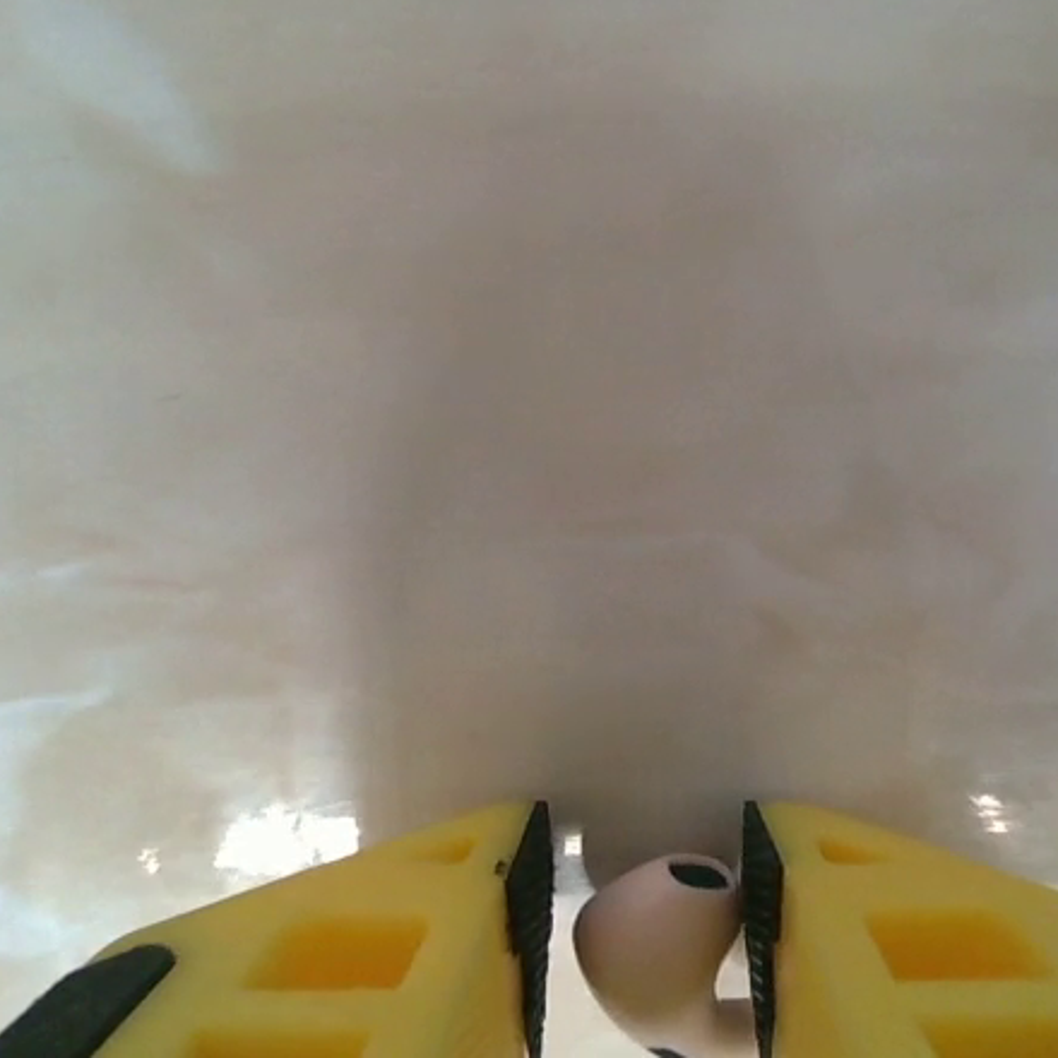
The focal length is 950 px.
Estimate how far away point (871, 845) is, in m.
0.08
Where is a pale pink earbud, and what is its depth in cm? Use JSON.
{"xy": [655, 958], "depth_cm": 8.8}
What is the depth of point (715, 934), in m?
0.09
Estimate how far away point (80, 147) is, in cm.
7.7
